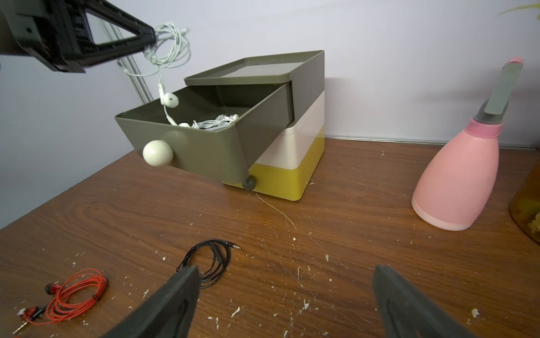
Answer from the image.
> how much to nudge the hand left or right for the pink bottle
Estimate: 23.6 cm to the right.
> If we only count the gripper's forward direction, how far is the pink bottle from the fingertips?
15.9 cm or so.
